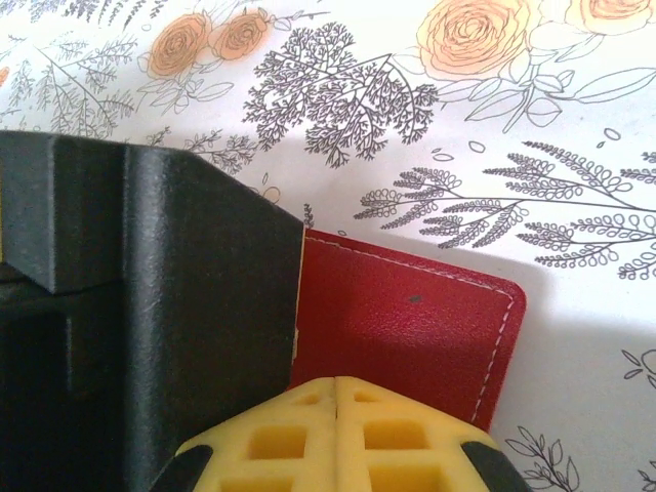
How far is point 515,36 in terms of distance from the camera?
0.128 metres

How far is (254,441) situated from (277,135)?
11.6 cm

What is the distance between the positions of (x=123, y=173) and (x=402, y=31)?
0.128 m

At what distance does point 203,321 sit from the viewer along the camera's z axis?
64 mm

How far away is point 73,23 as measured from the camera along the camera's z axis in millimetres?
261

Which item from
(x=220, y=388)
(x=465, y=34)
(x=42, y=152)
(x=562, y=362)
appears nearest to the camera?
(x=42, y=152)

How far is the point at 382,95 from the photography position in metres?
0.142

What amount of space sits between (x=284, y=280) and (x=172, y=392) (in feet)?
0.097

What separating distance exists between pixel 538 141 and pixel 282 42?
0.376 ft

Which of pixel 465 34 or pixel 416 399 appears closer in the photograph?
pixel 416 399

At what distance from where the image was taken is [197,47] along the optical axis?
196 mm

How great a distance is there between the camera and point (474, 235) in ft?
0.373

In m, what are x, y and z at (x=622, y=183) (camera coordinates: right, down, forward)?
(0.075, -0.016, 0.102)

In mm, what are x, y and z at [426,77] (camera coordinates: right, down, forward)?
(33, -58, 137)

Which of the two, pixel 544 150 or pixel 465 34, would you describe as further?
pixel 465 34

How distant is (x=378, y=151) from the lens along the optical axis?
0.135m

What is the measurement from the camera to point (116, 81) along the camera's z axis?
21.6 cm

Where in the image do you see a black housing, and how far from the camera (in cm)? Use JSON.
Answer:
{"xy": [154, 297], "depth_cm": 5.6}
